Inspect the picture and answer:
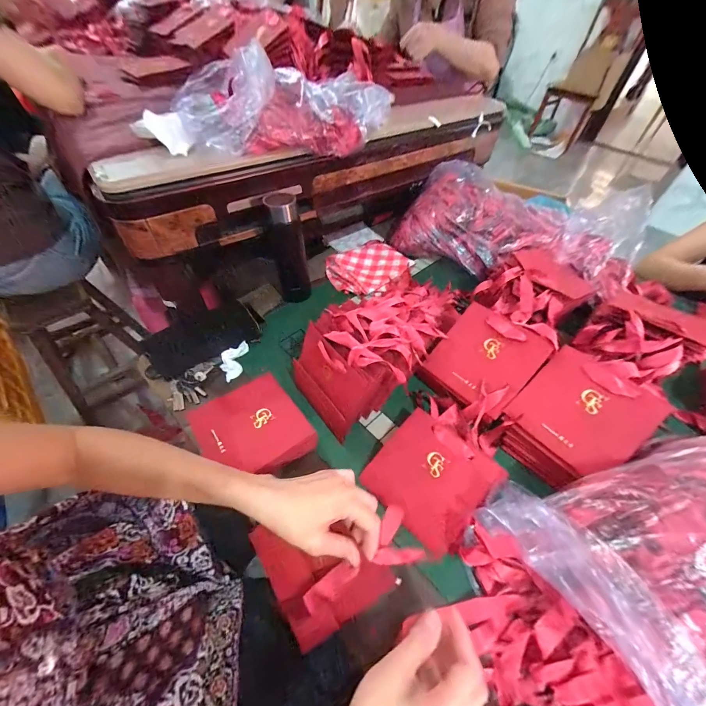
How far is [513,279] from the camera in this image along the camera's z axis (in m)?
0.555

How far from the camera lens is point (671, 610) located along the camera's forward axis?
0.270 meters

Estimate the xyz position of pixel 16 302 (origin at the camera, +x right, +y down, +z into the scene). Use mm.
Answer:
(-983, -147, 901)

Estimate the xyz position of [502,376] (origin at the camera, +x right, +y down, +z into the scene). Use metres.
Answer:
(0.225, 0.035, 0.464)

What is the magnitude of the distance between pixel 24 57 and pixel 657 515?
121.2cm

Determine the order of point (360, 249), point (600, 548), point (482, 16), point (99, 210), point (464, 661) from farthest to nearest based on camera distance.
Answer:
point (482, 16) > point (360, 249) > point (99, 210) > point (600, 548) > point (464, 661)

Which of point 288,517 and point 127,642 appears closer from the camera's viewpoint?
point 288,517

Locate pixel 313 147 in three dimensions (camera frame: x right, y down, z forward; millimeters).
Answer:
(-70, -359, 539)

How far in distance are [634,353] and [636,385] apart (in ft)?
0.372

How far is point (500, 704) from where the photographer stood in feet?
0.961

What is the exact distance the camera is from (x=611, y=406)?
0.409 m

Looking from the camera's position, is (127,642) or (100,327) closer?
(127,642)

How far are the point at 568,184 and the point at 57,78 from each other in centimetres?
266.1

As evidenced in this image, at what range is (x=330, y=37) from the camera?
0.678m

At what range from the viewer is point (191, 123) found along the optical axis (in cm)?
49.4

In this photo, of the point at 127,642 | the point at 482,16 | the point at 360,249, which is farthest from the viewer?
the point at 482,16

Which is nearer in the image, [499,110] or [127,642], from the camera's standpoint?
[127,642]

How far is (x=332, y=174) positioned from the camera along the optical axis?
23.79 inches

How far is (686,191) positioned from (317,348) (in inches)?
78.98

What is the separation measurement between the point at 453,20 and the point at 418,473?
1.201 m

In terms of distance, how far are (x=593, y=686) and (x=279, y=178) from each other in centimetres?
75.6

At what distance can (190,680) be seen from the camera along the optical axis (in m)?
0.355

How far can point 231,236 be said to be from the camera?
0.558m
